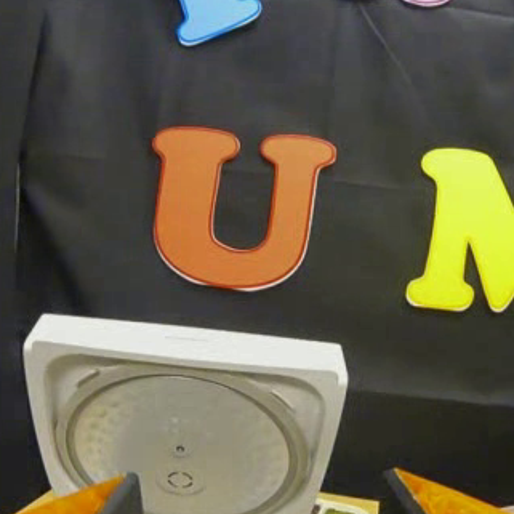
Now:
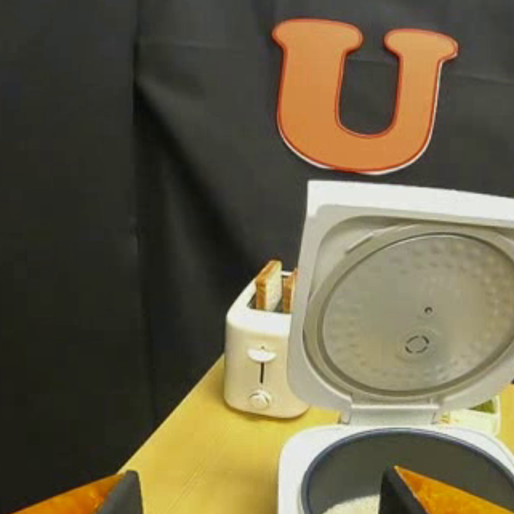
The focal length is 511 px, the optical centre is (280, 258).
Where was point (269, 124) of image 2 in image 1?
[147, 237]
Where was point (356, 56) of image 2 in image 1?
[232, 166]
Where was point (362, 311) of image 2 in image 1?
[111, 444]
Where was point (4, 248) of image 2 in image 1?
out of view
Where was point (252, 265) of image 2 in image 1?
hidden
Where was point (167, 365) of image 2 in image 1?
hidden
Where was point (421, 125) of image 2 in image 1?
[297, 238]
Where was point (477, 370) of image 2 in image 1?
[263, 507]
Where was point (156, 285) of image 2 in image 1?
hidden
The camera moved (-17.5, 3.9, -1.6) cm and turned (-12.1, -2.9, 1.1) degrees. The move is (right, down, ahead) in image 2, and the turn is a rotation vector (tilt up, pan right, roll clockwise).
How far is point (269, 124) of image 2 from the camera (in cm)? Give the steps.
In image 1: (147, 237)
Lens distortion: too large to triangulate
Estimated depth ≈ 85.1 cm
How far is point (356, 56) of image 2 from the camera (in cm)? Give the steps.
In image 1: (232, 166)
Lens distortion: too large to triangulate
Estimated depth ≈ 80.1 cm
